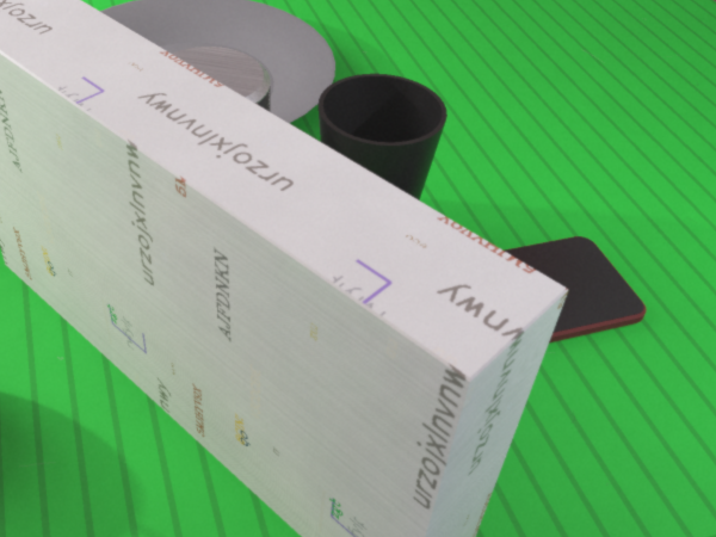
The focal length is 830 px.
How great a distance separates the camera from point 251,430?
1.237 feet

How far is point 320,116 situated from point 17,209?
0.591 ft

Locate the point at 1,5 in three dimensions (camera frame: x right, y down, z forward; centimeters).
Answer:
(-17.3, -12.8, 39.3)

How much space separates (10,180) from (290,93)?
0.926ft

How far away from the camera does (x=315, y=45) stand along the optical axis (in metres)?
0.698

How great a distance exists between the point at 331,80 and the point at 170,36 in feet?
0.552

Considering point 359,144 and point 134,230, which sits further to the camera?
point 359,144

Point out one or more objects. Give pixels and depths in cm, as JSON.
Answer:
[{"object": "box", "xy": [251, 278], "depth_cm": 30.9}]

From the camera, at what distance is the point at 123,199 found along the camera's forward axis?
350 mm

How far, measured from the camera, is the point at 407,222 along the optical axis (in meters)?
0.300

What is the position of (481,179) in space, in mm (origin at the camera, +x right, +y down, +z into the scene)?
(91, -66, 618)

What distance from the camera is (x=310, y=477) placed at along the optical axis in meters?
0.358

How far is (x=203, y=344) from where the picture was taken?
1.203 ft

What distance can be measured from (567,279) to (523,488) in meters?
0.157

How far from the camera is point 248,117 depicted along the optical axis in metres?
0.340

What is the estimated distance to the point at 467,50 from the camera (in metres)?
0.755
